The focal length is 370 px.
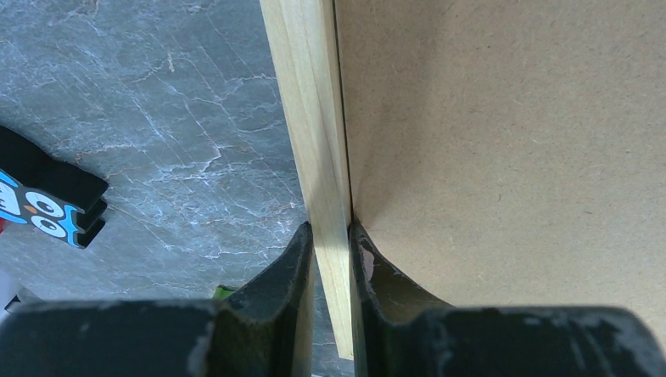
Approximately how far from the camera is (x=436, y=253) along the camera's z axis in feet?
0.53

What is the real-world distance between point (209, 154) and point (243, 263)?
0.08 metres

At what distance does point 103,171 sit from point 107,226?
55 mm

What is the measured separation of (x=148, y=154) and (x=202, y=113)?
4.2 cm

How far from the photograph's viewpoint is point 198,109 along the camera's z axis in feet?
0.43

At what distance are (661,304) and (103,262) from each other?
1.035 feet

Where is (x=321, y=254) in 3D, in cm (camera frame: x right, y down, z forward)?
(-0.5, 2.8, 15.4)

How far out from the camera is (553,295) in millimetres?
165

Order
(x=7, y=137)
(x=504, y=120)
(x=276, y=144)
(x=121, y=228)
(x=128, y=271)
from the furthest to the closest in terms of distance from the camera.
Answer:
1. (x=128, y=271)
2. (x=121, y=228)
3. (x=7, y=137)
4. (x=276, y=144)
5. (x=504, y=120)

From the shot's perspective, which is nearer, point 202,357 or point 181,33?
point 202,357

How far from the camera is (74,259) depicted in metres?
0.26

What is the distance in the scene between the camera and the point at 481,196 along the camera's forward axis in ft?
0.43

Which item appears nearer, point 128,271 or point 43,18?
point 43,18

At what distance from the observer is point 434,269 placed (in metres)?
0.17

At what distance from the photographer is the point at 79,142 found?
0.531 feet

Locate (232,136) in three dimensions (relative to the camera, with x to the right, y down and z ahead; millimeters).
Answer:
(-38, -20, 138)

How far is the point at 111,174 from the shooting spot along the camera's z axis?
174 mm

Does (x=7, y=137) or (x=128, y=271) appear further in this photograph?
(x=128, y=271)

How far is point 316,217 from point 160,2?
8.5cm

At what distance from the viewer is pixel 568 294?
0.16m

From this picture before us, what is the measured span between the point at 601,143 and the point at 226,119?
0.12 metres

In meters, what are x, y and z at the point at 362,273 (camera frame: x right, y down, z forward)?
(0.008, 0.022, 0.094)

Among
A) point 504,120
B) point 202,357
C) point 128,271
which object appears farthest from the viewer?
point 128,271
